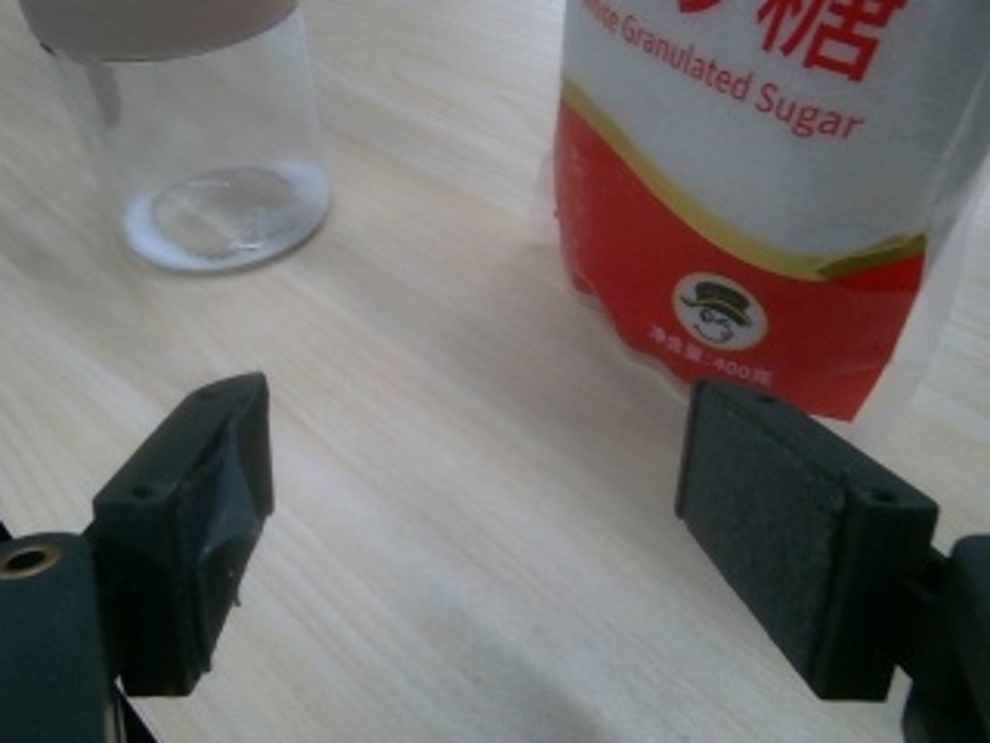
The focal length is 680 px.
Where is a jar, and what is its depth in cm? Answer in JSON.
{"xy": [199, 140], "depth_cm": 20.0}
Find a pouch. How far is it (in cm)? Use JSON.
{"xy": [784, 187], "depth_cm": 13.2}
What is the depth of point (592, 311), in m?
0.217
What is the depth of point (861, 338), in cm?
15.0
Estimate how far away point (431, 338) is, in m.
0.212
